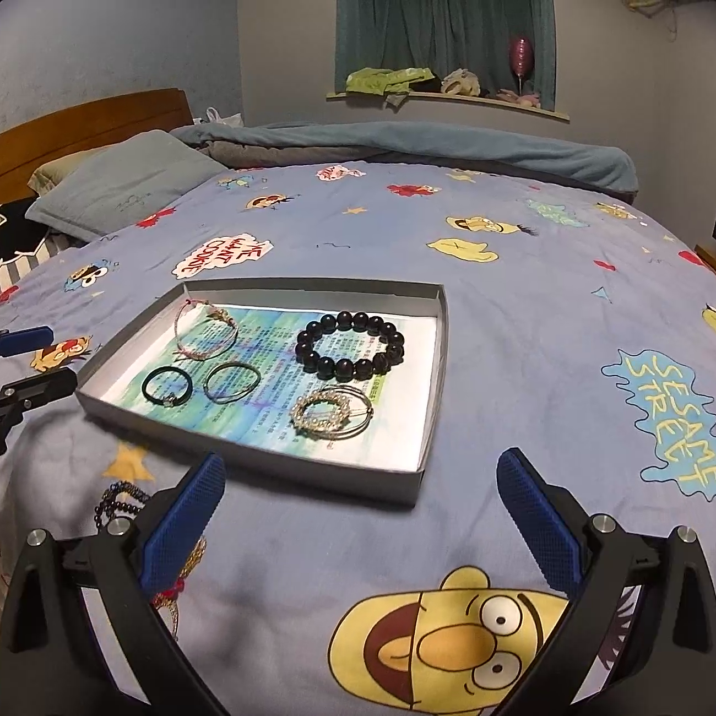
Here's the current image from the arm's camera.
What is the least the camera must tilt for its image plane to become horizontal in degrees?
roughly 50 degrees
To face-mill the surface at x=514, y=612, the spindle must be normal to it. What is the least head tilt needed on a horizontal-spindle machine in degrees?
roughly 90 degrees
